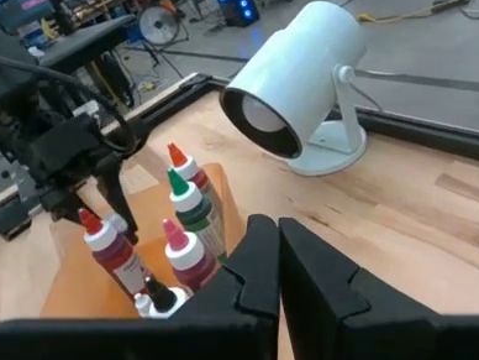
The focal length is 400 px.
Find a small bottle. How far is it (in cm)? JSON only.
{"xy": [194, 264], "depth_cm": 30.4}
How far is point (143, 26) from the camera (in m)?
4.765
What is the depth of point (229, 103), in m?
0.452
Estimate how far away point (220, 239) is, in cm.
39.4
